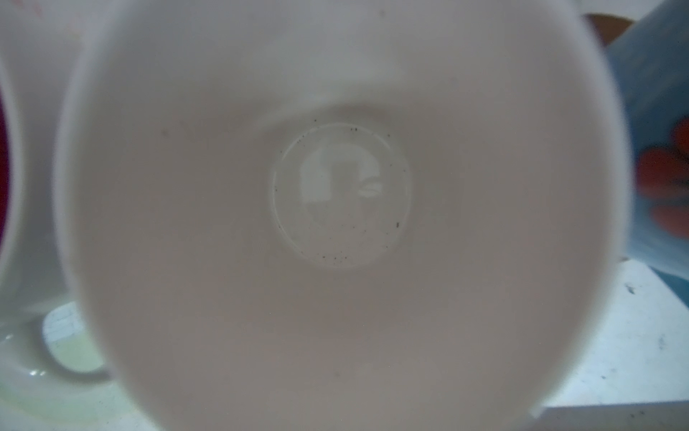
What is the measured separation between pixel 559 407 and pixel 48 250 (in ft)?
0.99

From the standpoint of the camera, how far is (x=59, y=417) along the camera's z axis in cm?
15.2

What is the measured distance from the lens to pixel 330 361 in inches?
2.97

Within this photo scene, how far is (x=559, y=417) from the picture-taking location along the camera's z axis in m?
0.13

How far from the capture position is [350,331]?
101 mm

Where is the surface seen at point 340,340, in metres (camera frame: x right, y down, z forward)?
(0.002, 0.043, 0.085)

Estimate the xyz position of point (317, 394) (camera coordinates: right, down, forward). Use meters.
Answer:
(-0.005, 0.046, 0.064)

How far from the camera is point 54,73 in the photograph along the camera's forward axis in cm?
14.1

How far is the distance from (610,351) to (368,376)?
13.7cm

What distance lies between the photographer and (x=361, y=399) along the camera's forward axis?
2.43 inches

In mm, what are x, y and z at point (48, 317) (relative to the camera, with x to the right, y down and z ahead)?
(-177, 64, 149)

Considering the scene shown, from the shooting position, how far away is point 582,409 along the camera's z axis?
0.13 meters

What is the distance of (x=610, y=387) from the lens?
12.6cm

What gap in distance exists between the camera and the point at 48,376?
0.15m
